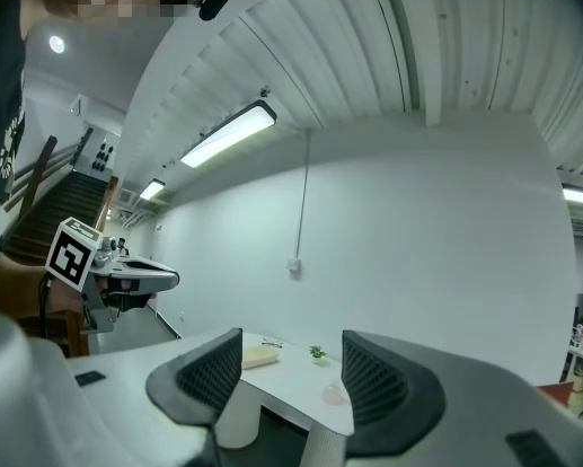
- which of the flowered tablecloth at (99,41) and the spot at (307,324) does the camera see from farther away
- No flowered tablecloth in view
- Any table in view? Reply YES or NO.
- YES
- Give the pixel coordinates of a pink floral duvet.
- Not visible
